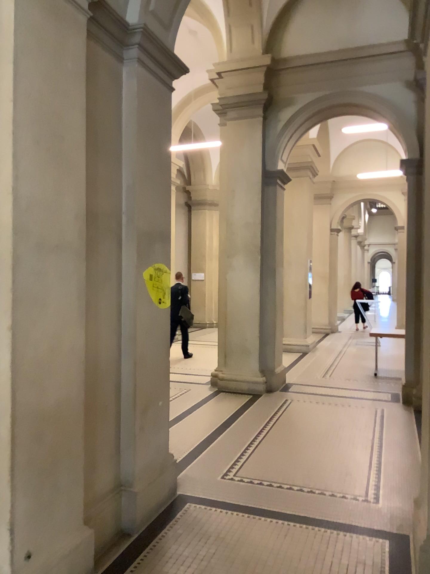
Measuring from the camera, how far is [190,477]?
3.86m

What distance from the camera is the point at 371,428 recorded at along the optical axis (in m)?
4.95

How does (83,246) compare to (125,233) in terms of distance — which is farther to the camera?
(125,233)

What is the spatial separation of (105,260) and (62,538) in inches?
59.7

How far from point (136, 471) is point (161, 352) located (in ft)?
2.67

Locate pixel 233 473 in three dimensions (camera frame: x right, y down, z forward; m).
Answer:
(0.16, 1.60, 3.96)

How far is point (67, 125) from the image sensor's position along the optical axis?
2.40 m

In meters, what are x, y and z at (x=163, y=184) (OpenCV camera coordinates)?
(-0.37, -0.70, 3.43)

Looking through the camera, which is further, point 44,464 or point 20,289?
point 44,464

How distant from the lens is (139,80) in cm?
314

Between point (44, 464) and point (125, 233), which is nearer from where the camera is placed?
point (44, 464)

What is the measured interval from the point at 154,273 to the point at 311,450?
2360 mm

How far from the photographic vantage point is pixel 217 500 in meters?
3.48

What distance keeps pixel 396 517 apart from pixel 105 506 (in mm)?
1966

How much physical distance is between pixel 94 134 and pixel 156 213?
78cm

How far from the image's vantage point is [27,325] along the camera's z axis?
83.3 inches

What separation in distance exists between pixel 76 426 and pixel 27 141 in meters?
1.45

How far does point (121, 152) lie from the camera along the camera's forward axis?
3.09 meters

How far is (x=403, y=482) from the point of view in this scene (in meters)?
3.77

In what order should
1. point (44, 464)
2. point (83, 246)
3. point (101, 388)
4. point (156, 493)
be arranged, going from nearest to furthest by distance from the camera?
1. point (44, 464)
2. point (83, 246)
3. point (101, 388)
4. point (156, 493)

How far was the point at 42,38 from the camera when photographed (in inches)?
87.4

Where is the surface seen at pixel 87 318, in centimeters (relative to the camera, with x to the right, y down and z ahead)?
(-72, 21, 270)

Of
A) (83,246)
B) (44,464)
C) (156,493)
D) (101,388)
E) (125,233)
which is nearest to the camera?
(44,464)
